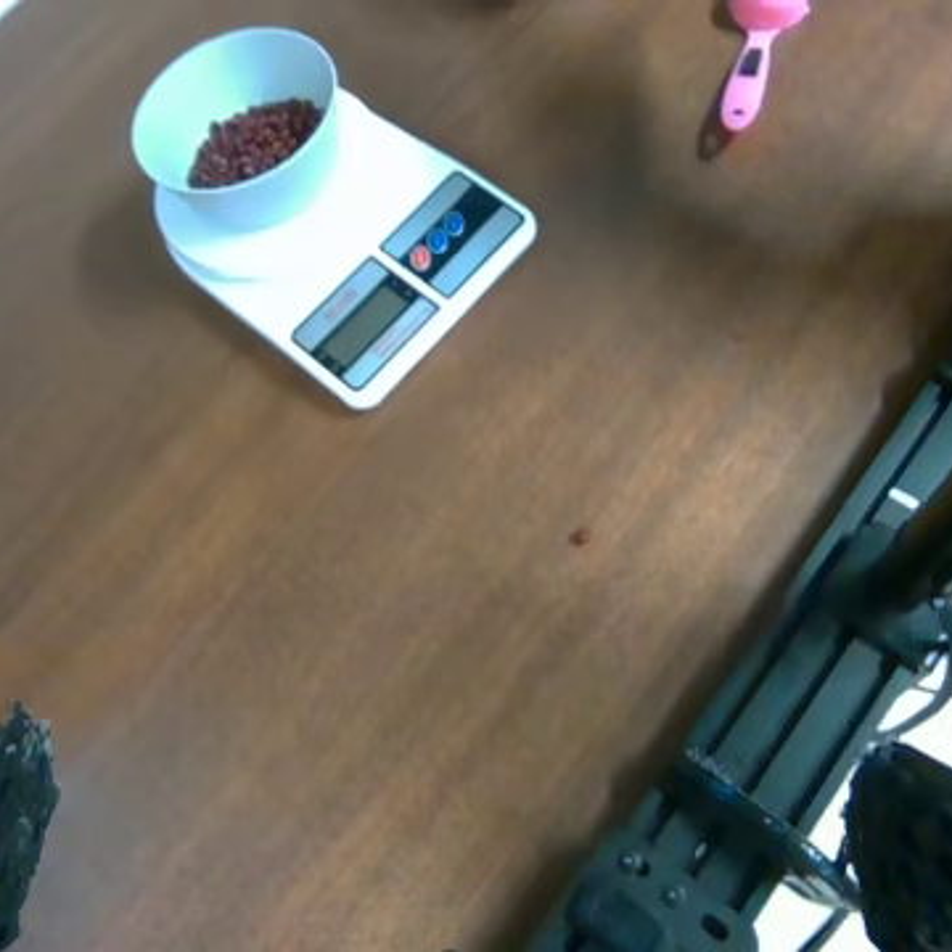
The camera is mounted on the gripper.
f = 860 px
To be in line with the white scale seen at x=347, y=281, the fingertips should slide 67 mm to the left.
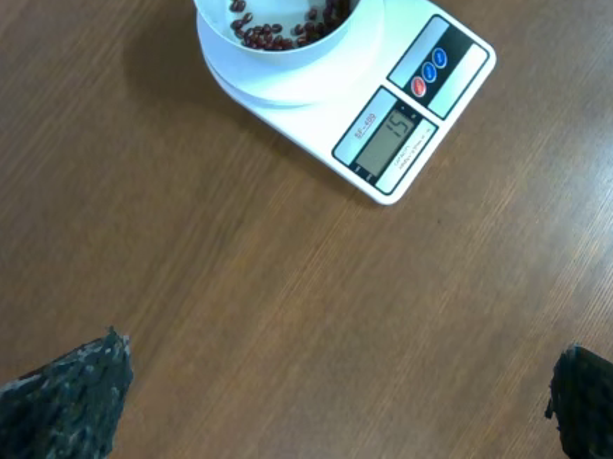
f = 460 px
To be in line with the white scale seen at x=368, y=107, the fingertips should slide 15 mm to the right.
